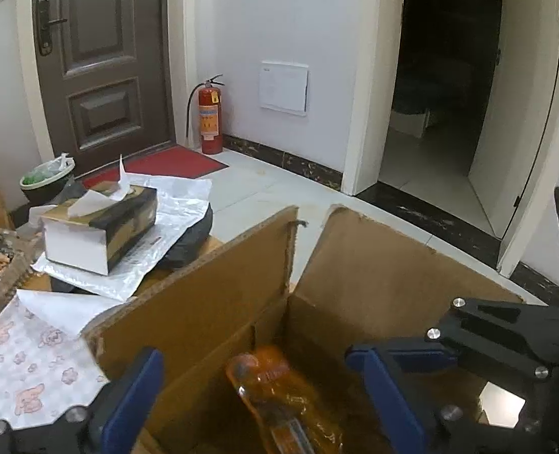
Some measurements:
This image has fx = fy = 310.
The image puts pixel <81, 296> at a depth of 0.9 ft.
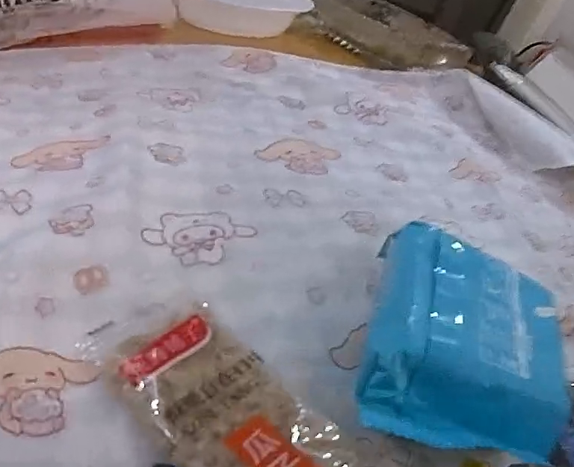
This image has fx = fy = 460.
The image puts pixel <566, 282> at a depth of 0.8 ft.
